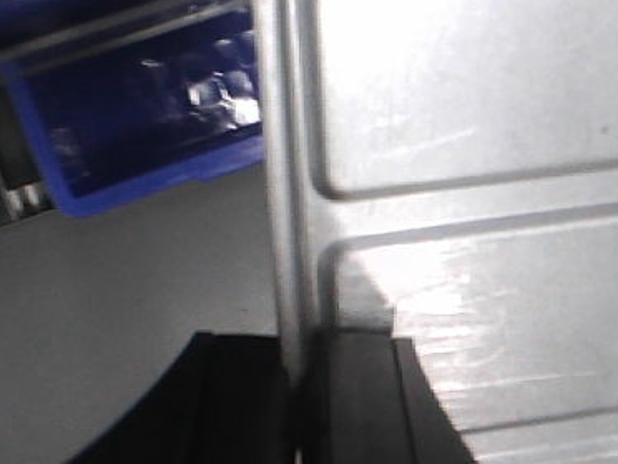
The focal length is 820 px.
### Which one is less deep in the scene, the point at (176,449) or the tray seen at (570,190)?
point at (176,449)

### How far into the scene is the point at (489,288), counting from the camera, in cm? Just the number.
12.8

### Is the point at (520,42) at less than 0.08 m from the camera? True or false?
false

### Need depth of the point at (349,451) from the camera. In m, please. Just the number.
0.084

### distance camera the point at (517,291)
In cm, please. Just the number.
12.9

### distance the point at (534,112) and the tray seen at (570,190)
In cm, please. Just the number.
1.5

